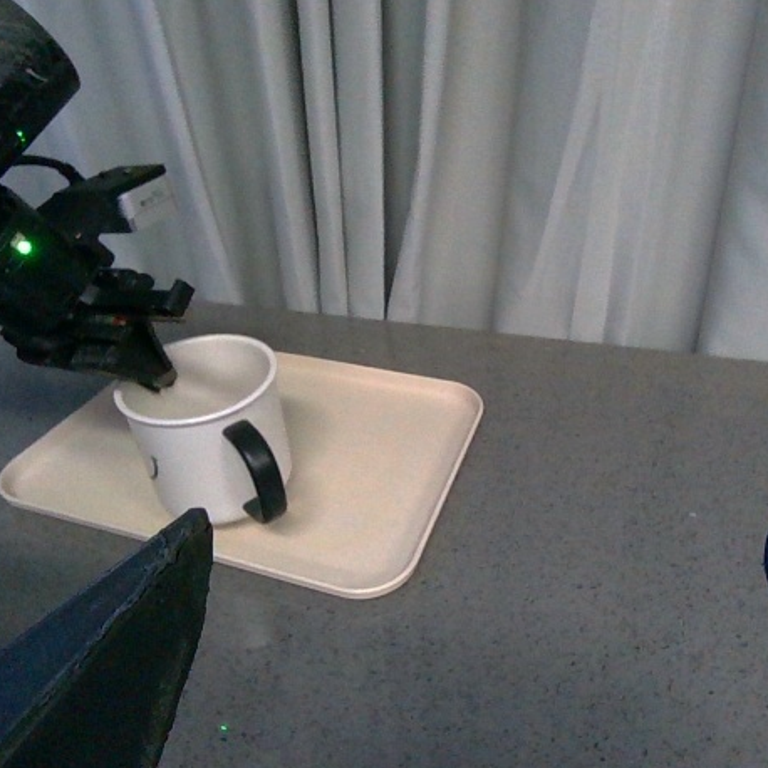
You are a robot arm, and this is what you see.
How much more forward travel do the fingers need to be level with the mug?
8.9 in
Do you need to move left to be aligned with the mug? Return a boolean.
true
